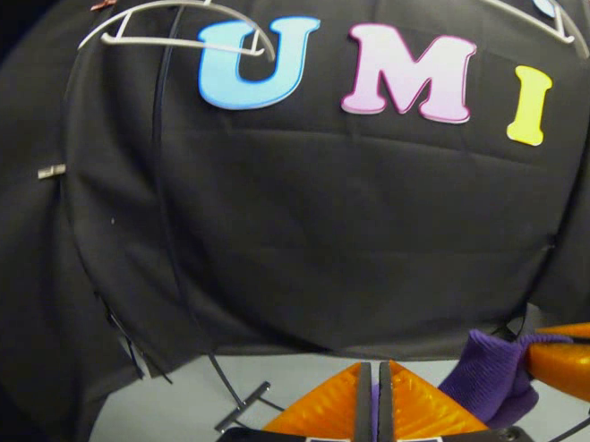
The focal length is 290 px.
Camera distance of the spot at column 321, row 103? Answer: ~644 millimeters
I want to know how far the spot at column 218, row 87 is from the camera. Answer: ~644 millimeters
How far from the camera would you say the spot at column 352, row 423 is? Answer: ~76 millimeters
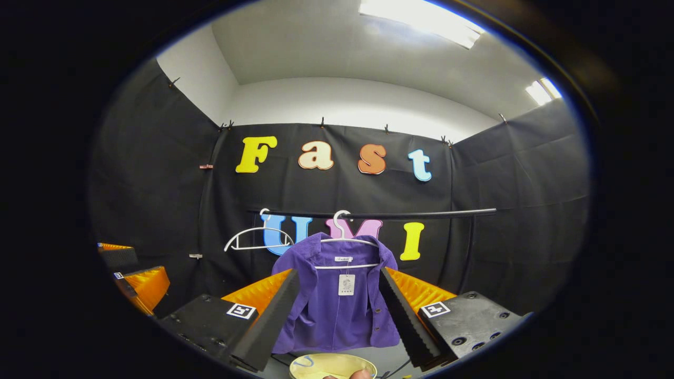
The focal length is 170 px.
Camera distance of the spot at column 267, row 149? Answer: ~1002 millimeters
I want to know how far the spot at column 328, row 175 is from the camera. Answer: ~1013 millimeters
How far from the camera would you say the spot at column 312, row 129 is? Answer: ~1090 millimeters
